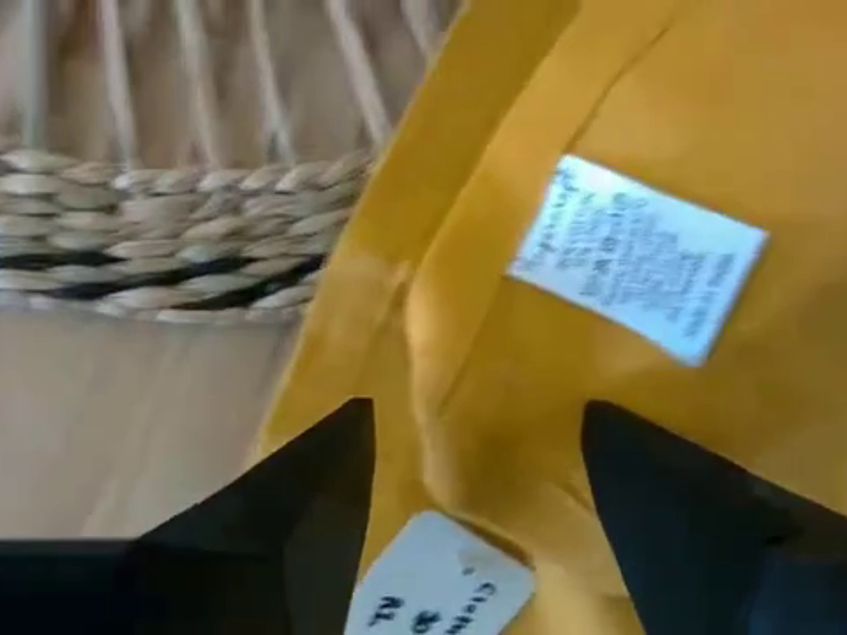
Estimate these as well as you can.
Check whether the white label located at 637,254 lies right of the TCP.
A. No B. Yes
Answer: B
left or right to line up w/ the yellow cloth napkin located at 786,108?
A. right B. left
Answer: A
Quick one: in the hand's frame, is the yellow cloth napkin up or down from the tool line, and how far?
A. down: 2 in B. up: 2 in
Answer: B
